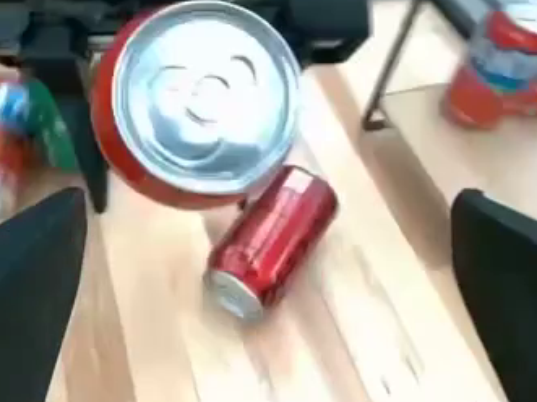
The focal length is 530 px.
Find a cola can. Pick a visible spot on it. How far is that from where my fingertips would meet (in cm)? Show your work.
Where the fingertips would meet: pixel (273, 214), depth ≈ 10.9 cm
Cola can: pixel (273, 235), depth ≈ 39.5 cm
Forward = object depth - fingertip depth = 39.5 - 10.9 = 28.6 cm
Right of the fingertips ≈ 2.7 cm
Down from the fingertips ≈ 6.5 cm
Straight-line distance = √(forward² + right² + down²) = √(28.6² + 2.7² + 6.5²) = 29.5 cm
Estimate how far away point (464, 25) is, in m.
0.687
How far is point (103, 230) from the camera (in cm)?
45.2
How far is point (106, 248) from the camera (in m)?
0.441
